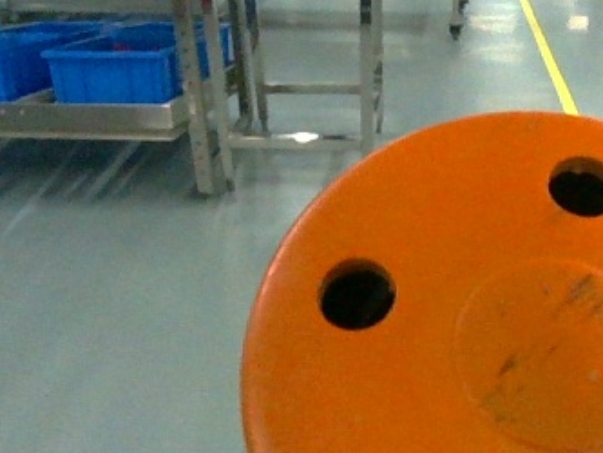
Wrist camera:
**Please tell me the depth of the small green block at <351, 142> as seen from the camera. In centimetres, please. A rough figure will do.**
no small green block in this image

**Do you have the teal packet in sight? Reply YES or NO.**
NO

